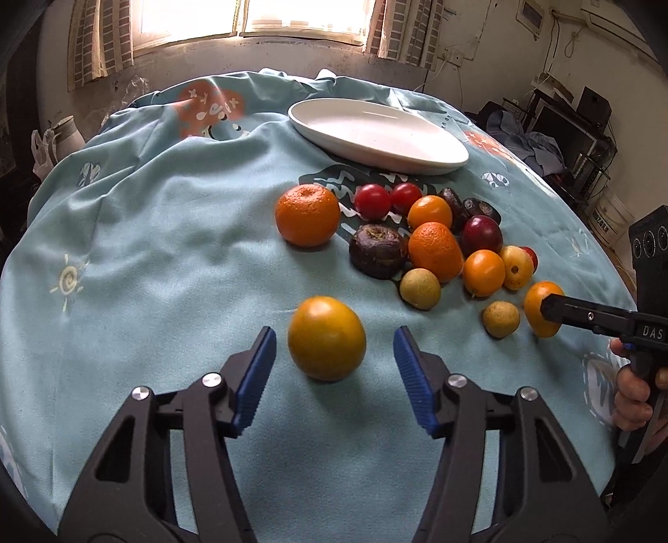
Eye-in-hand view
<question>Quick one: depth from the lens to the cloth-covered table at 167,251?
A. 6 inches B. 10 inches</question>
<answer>A</answer>
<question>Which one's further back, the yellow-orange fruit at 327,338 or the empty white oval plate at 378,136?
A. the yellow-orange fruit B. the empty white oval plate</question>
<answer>B</answer>
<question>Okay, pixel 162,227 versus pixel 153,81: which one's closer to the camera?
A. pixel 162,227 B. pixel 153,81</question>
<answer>A</answer>
